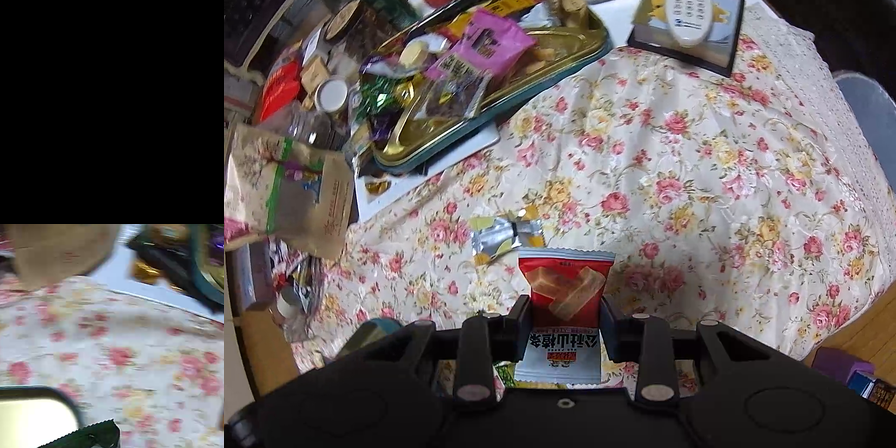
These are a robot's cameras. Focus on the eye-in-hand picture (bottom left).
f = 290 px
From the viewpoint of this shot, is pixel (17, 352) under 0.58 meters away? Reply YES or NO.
YES
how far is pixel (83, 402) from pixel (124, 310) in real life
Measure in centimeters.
10.3 centimeters
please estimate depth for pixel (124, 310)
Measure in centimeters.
30.3 centimeters
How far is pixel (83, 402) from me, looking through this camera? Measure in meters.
0.288 meters
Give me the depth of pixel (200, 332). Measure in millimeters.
320 millimeters
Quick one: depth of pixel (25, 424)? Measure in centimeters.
27.1 centimeters
